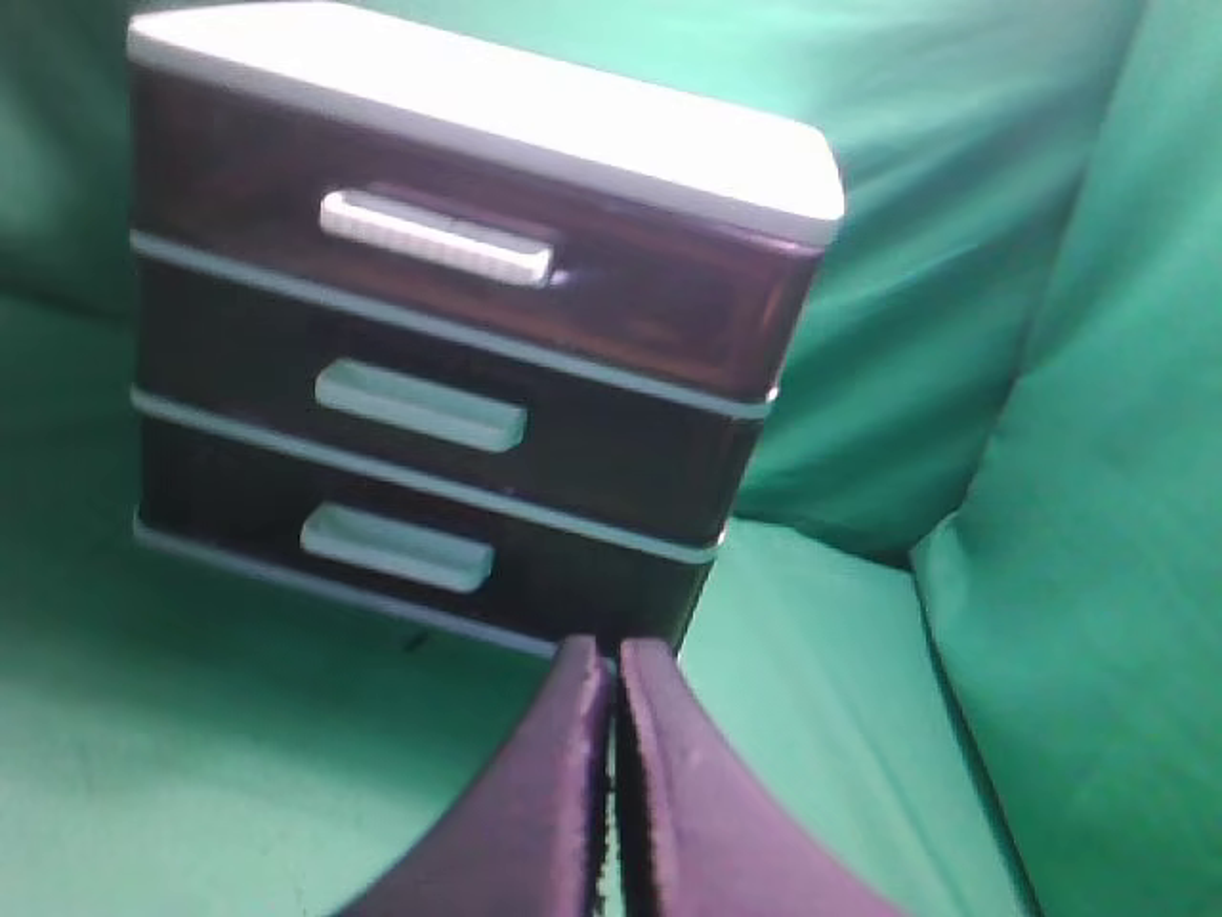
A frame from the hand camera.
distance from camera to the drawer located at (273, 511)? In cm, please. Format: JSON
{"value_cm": 52.6}
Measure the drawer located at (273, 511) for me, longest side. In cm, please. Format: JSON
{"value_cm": 31.6}
